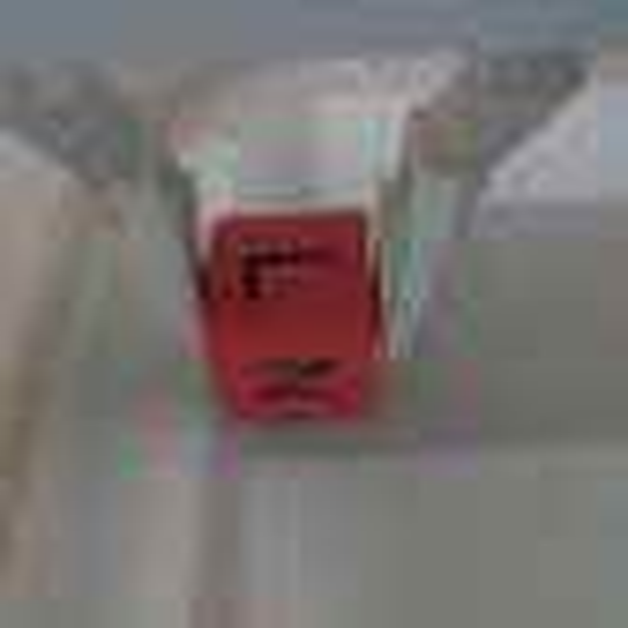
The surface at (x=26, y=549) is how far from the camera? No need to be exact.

6in

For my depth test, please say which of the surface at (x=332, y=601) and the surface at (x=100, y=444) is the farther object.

the surface at (x=100, y=444)

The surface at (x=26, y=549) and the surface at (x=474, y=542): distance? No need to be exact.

3in

